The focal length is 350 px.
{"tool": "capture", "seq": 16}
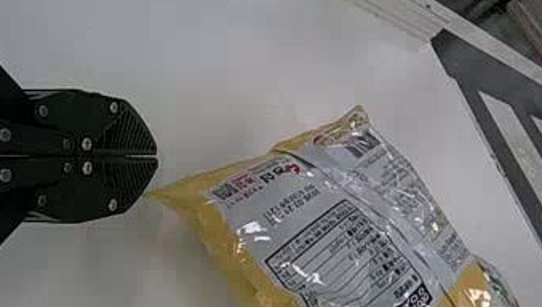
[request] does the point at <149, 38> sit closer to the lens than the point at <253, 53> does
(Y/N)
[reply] Y
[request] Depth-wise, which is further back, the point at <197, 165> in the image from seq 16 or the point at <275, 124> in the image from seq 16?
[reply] It would be the point at <275, 124> in the image from seq 16.
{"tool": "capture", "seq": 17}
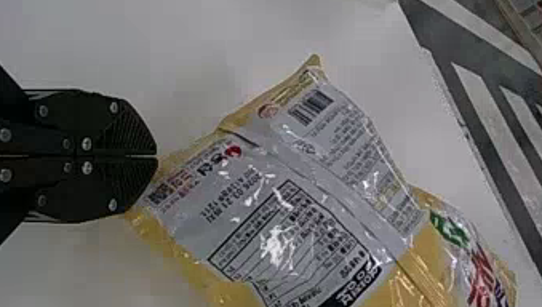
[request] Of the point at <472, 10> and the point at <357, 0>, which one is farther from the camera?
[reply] The point at <472, 10>, it's more distant.
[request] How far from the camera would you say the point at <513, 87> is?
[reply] Roughly 3939 millimetres.
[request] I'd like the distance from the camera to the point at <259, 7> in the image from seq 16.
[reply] 387 millimetres from the camera.
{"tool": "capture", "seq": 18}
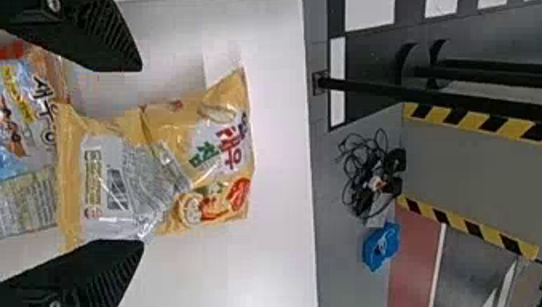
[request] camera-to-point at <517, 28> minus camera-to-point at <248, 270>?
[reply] Around 2524 millimetres deeper.
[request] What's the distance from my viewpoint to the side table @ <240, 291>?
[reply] The side table @ <240, 291> sits about 529 millimetres away.
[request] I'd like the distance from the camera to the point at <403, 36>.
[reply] Close to 1921 millimetres.
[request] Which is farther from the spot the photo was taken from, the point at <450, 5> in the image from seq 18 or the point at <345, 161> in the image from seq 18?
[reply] The point at <450, 5> in the image from seq 18 is further away.
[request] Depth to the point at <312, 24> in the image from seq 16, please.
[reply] Roughly 429 millimetres.
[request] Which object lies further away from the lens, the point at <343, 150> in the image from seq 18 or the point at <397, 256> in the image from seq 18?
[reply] The point at <397, 256> in the image from seq 18, it's more distant.
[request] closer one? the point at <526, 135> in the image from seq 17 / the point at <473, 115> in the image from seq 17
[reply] The point at <473, 115> in the image from seq 17 is nearer the lens.
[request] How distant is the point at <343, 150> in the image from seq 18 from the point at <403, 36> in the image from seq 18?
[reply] It's about 737 millimetres.
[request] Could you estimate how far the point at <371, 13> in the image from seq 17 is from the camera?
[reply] Close to 544 millimetres.
